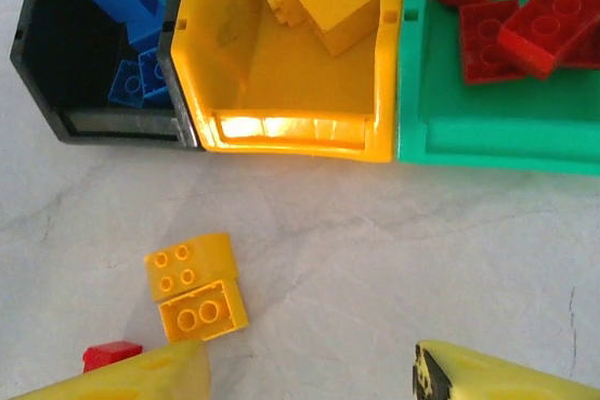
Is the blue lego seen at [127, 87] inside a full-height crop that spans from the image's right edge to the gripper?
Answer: no
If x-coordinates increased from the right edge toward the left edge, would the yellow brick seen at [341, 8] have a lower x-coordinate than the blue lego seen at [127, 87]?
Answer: yes
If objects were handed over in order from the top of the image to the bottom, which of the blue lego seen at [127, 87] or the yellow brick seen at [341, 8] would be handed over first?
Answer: the yellow brick
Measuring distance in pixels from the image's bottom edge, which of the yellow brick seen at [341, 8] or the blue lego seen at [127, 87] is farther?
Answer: the yellow brick
